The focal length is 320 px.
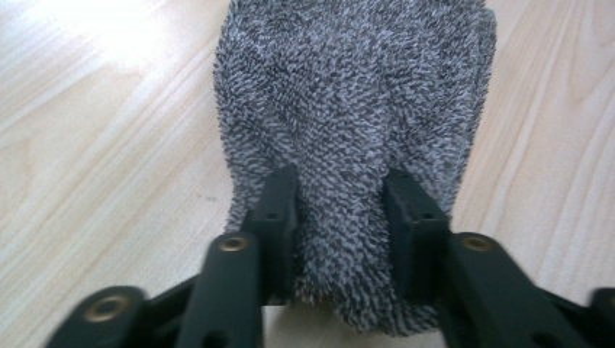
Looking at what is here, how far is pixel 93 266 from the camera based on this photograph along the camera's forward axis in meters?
0.112

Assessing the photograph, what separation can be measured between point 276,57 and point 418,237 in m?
0.086

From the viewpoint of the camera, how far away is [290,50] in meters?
0.122

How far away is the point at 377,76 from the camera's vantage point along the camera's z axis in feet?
0.375

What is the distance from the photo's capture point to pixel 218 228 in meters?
0.115

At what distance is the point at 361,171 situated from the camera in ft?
0.313

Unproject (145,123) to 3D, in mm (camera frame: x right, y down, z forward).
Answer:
(-69, -22, 134)

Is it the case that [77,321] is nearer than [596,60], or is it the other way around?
[77,321]

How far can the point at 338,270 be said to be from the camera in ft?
0.273

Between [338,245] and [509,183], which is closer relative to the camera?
[338,245]

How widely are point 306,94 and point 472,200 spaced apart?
75mm

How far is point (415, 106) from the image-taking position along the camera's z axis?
11.0 cm

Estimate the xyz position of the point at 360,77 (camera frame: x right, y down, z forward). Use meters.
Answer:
(0.019, -0.035, 0.113)

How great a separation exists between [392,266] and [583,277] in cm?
8.1

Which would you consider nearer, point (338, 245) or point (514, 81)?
point (338, 245)

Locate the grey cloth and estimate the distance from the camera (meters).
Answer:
(348, 109), 0.105 meters

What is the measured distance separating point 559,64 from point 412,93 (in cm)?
9.1

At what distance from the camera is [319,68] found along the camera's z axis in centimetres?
11.6
